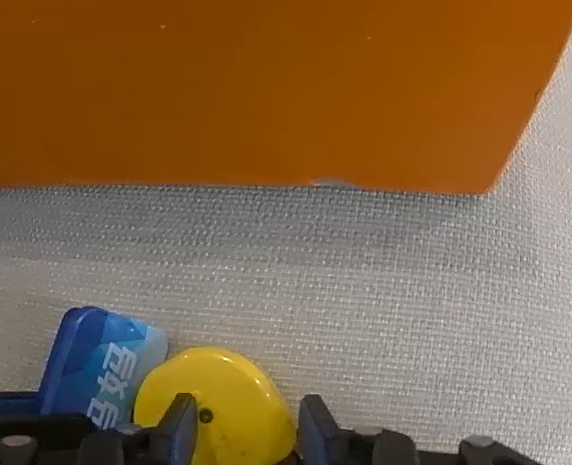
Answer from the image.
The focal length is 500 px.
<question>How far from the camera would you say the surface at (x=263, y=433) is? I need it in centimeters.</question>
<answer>12.0 cm</answer>
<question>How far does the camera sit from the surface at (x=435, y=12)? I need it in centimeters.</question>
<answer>10.8 cm</answer>
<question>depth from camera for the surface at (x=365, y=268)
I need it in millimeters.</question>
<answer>171 mm</answer>
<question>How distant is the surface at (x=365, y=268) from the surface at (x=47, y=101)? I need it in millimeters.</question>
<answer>116 mm</answer>
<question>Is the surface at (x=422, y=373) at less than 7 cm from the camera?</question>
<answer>no</answer>
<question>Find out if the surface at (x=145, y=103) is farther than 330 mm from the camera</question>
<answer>no</answer>
